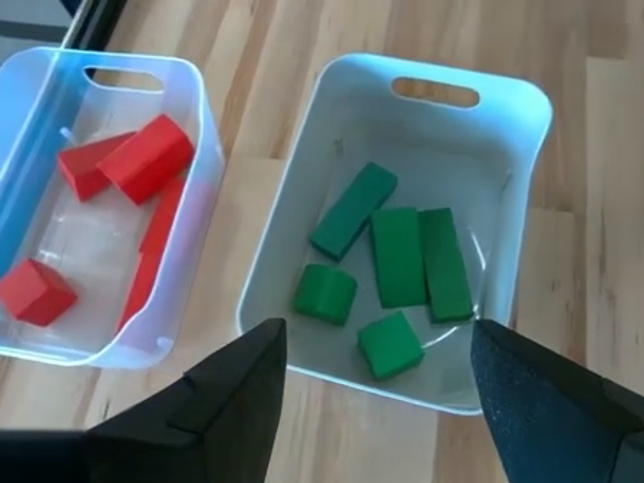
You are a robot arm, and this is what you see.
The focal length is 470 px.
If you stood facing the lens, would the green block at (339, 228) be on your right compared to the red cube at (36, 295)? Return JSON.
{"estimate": "no"}

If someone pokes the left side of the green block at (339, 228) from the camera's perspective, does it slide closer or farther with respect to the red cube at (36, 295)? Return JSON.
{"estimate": "farther"}

